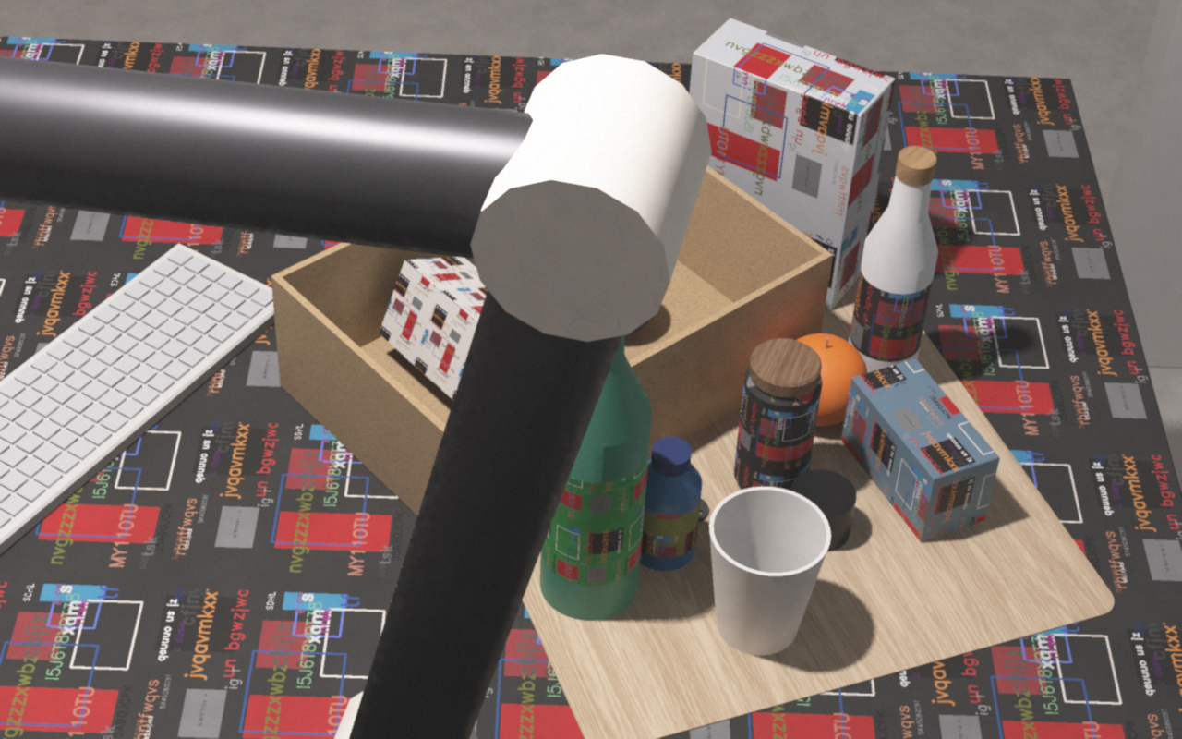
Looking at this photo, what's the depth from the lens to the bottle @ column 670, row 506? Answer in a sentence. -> In this image, the depth of the bottle @ column 670, row 506 is roughly 158 centimeters.
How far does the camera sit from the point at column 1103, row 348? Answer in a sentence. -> The point at column 1103, row 348 is at a depth of 185 centimeters.
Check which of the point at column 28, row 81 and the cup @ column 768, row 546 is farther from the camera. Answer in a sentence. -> Of the point at column 28, row 81 and the cup @ column 768, row 546, the one with the larger depth is the cup @ column 768, row 546.
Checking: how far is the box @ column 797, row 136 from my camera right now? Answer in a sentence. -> From the look of it, the box @ column 797, row 136 is 177 centimeters from the camera.
